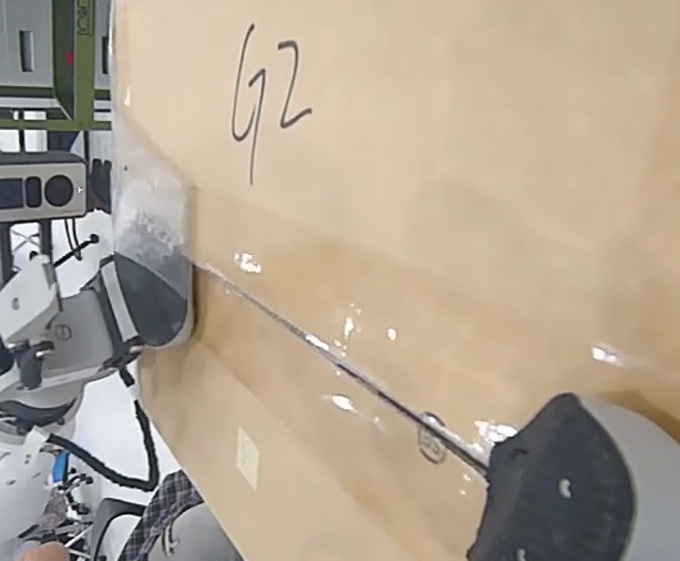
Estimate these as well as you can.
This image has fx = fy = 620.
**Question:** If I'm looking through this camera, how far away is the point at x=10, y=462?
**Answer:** approximately 36.0 cm

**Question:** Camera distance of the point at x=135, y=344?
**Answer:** approximately 30.0 cm

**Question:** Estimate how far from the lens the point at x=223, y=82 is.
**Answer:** approximately 20.0 cm

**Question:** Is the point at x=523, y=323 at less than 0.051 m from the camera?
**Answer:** nope

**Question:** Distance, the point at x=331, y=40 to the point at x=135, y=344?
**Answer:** approximately 19.9 cm

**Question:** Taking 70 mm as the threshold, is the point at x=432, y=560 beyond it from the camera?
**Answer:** yep

